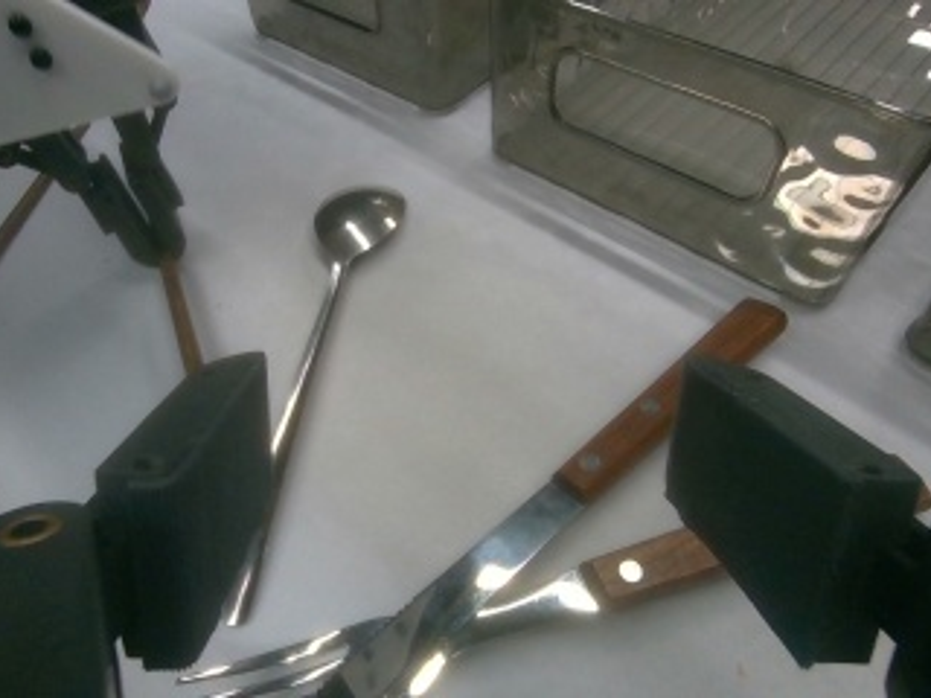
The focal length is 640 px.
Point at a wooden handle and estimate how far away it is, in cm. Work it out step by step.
Location: (664, 562)
Endpoints: (642, 545), (659, 594)
Apparent span = √((659 − 642)² + (594 − 545)²) = 52 px
Real span ≈ 1.3 cm
Distance = focal length × real span ÷ apparent span = 640 × 1.3 ÷ 52 = 16.0 cm
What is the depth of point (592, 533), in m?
0.181
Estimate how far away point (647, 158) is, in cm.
22.4
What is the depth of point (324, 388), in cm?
21.9
